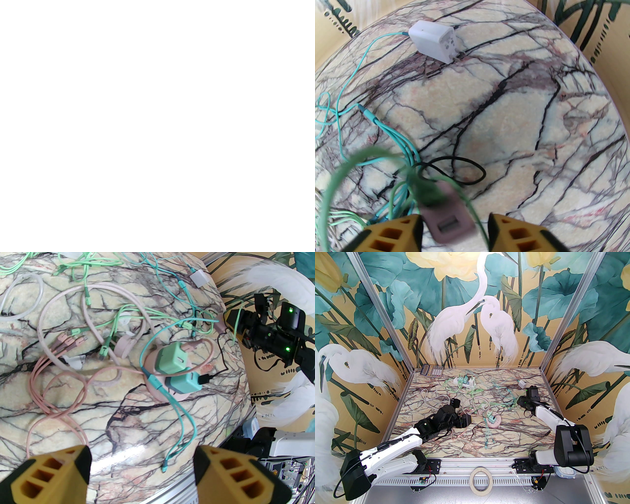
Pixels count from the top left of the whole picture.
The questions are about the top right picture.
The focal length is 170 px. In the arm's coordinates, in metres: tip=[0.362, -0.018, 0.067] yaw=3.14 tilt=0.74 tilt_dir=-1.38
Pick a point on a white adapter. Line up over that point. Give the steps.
White adapter: pixel (435, 42)
Spot straight below the gripper: (471, 192)
Error right in the image ~ -0.029 m
Error up in the image ~ 0.155 m
Image right, in the arm's axes = (cos(yaw), sin(yaw)) = (cos(3.14), sin(3.14)) = (-1.000, 0.002)
Image up, in the arm's axes = (-sin(yaw), cos(yaw)) = (-0.002, -1.000)
Move = error right * image right + error up * image up = -0.029 * (-1.000, 0.002) + 0.155 * (-0.002, -1.000) = (0.029, -0.155) m
Target = tip + move = (0.362, -0.018) + (0.029, -0.155) = (0.391, -0.173) m
Length of the move = sqrt(0.029**2 + (-0.155)**2) = 0.158 m
Lined up before the move (within 0.02 m)? 0.158 >= 0.02, so no
